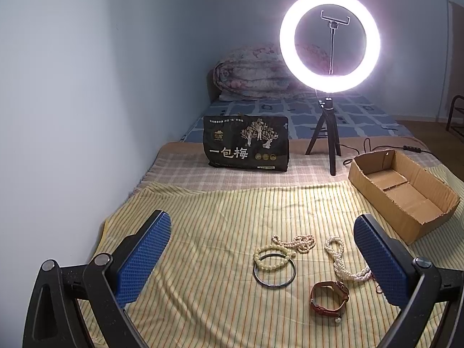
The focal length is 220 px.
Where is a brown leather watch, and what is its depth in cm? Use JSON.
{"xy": [339, 289], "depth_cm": 27.2}
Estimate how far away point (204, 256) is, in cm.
35.7
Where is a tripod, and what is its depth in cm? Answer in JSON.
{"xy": [327, 119], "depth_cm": 56.6}
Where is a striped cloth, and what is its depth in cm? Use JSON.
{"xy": [204, 316], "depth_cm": 25.4}
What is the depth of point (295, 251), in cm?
35.9
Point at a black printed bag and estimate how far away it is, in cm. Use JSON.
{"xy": [238, 142], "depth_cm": 59.4}
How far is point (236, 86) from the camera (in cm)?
125.9
